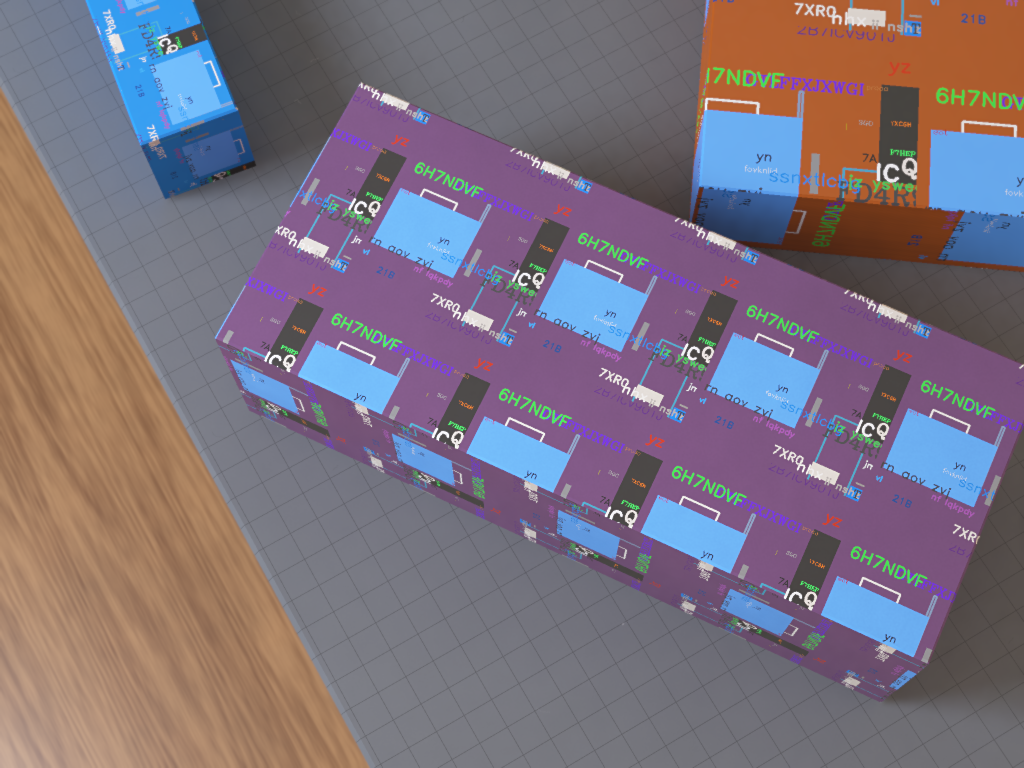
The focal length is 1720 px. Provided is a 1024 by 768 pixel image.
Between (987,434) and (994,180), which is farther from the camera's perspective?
(994,180)

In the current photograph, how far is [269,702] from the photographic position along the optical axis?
4.282 ft

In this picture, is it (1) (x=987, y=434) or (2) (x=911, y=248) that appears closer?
(1) (x=987, y=434)

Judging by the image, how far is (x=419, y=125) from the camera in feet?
1.95

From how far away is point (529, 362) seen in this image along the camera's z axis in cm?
56.6

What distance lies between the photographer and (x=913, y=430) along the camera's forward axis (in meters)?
0.56

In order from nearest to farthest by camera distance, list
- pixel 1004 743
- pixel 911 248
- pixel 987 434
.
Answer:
1. pixel 987 434
2. pixel 1004 743
3. pixel 911 248

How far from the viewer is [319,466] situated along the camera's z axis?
2.087 feet

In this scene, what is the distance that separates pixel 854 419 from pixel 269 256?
0.662ft

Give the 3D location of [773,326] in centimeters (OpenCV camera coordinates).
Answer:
(8.7, -1.9, 57.0)

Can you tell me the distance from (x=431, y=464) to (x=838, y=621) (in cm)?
14.8

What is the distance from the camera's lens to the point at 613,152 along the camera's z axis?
678mm

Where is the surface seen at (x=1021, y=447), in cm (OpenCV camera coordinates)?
(18.9, 2.4, 63.7)

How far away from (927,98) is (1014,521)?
0.518ft

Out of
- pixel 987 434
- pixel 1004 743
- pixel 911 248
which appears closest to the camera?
pixel 987 434

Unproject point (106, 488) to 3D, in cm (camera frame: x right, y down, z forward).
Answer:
(-32.1, 8.3, 136.2)

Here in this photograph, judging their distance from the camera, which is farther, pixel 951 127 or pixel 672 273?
pixel 951 127

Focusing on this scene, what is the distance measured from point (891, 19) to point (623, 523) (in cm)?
22.9

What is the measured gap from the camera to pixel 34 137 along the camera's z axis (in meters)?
0.68

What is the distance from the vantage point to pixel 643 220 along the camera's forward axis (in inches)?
22.96

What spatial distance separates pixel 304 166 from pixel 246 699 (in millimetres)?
718

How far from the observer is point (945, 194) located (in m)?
0.62

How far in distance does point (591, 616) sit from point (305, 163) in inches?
8.33
